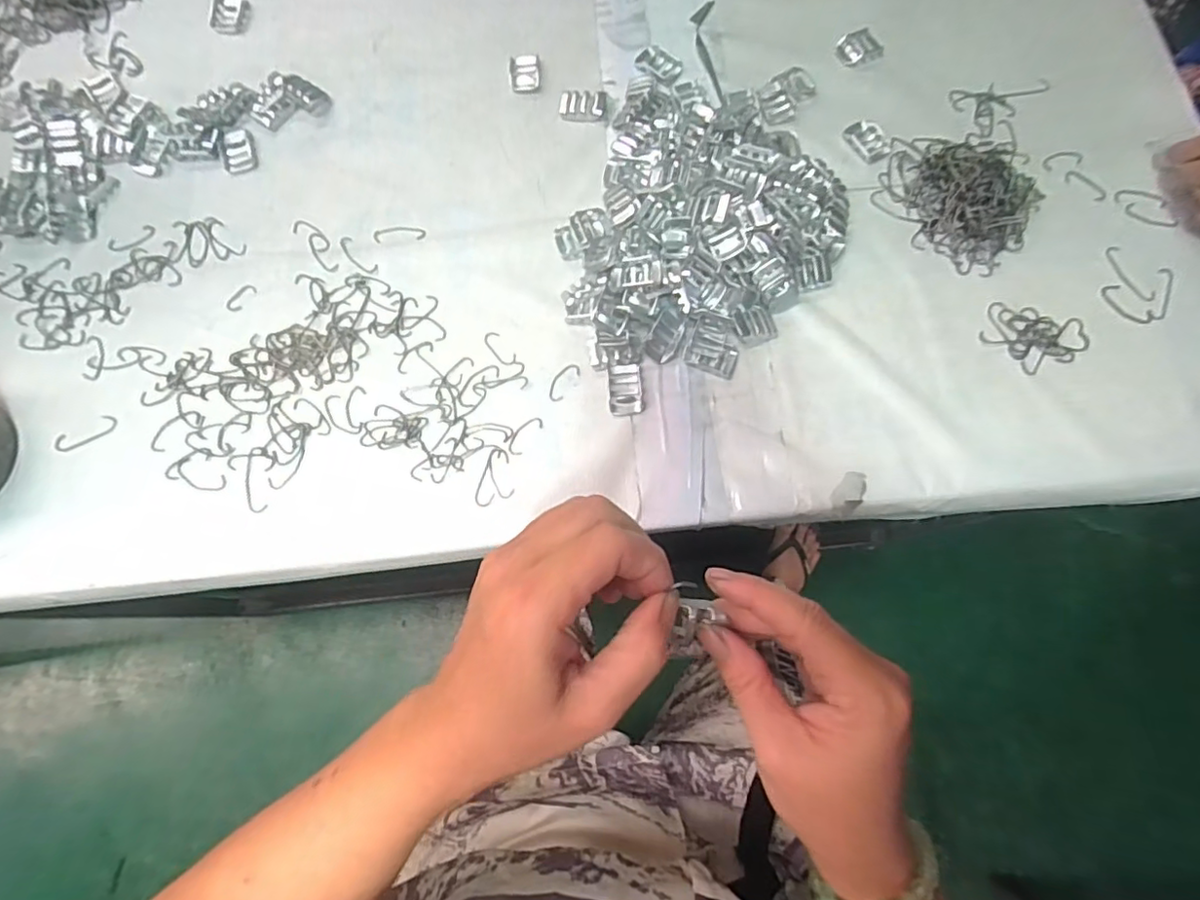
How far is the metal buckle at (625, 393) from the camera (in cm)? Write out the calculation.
Endpoints: (624, 364), (626, 416)
Real size ~ 3.8 cm
Apparent size = sqrt((626 - 624)**2 + (416 - 364)**2) = 52 px
Focal length ~ 600 px
Distance from the camera = focal length * real size / apparent size = 600 * 3.8 / 52 = 43.8 cm
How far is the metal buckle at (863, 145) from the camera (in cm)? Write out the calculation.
Endpoints: (852, 123), (885, 158)
Real size ~ 3.9 cm
Apparent size = sqrt((885 - 852)**2 + (158 - 123)**2) = 48 px
Distance from the camera = focal length * real size / apparent size = 600 * 3.9 / 48 = 48.8 cm
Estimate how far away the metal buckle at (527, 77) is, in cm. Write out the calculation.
Endpoints: (525, 54), (525, 94)
Real size ~ 3.4 cm
Apparent size = 94 - 54 = 40 px
Distance from the camera = focal length * real size / apparent size = 600 * 3.4 / 40 = 51.0 cm
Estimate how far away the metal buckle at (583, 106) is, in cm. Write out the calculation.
Endpoints: (558, 106), (609, 107)
Real size ~ 4.2 cm
Apparent size = sqrt((609 - 558)**2 + (107 - 106)**2) = 51 px
Distance from the camera = focal length * real size / apparent size = 600 * 4.2 / 51 = 49.4 cm
